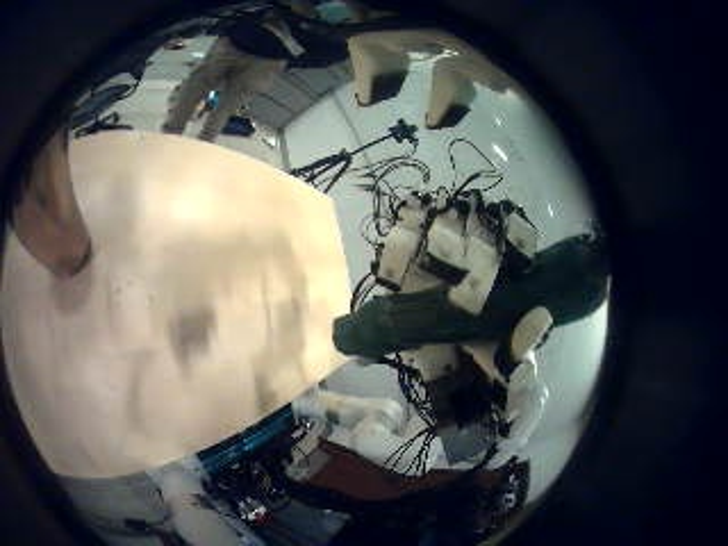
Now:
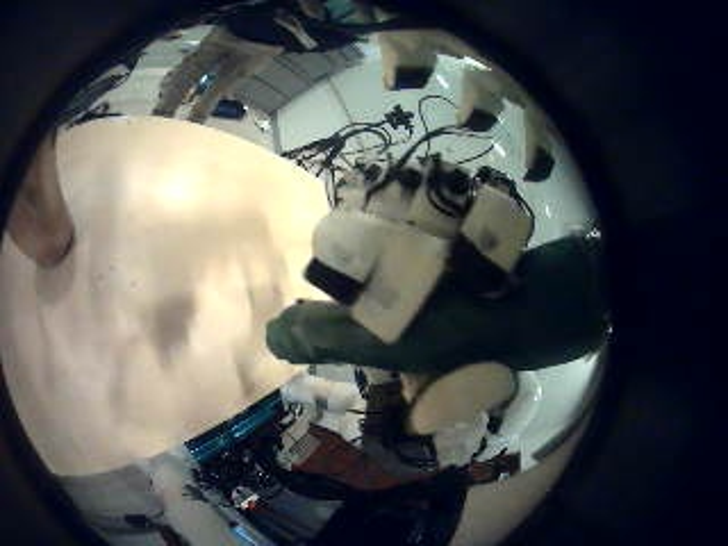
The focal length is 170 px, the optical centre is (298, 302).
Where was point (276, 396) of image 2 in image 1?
[288, 410]
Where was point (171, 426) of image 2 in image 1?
[185, 437]
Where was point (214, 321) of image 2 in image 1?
[231, 336]
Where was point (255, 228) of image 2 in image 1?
[271, 245]
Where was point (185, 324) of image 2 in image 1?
[203, 338]
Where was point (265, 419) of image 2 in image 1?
[275, 433]
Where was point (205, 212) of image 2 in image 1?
[223, 230]
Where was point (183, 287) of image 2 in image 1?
[201, 303]
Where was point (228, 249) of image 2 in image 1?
[245, 266]
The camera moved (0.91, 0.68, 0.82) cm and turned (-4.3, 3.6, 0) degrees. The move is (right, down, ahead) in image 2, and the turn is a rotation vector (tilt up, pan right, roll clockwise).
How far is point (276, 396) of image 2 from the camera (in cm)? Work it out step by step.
Same point in image 1: (288, 410)
Lens distortion: too large to triangulate
Depth by eye ≈ 45.5 cm
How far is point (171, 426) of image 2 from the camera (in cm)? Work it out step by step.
Same point in image 1: (185, 437)
Lens distortion: too large to triangulate
Depth by eye ≈ 21.5 cm
